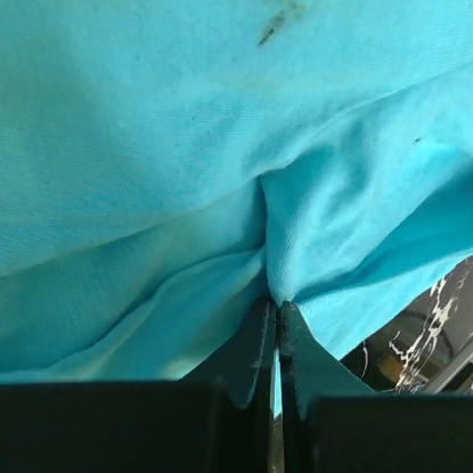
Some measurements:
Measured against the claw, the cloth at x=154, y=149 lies left.
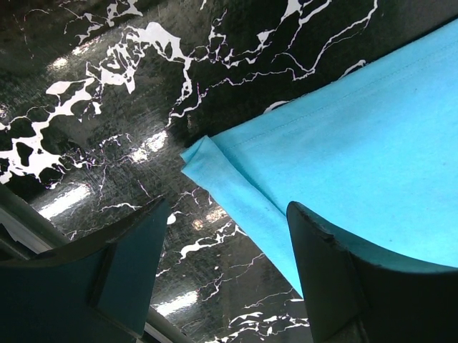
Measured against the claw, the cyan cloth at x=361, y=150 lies right.
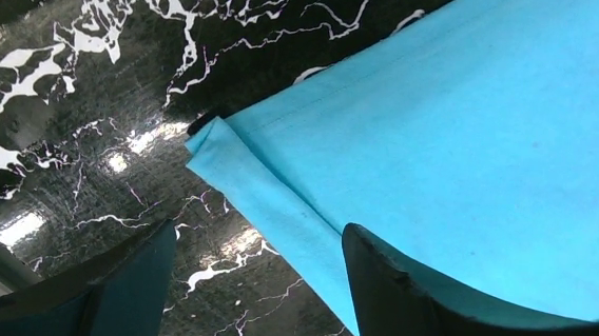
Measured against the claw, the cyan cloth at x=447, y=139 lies right.
